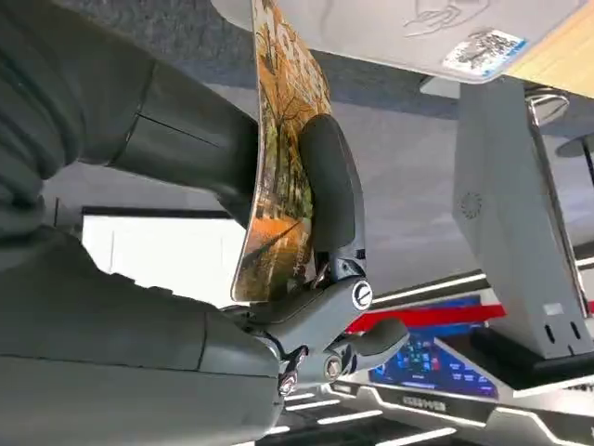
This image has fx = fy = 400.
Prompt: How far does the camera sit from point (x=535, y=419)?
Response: 549 cm

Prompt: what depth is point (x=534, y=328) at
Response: 105 cm

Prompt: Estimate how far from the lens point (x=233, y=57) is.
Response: 129 cm

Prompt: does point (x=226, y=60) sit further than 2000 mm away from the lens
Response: no

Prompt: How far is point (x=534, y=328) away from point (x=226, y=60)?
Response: 122 cm

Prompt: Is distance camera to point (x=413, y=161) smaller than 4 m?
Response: yes

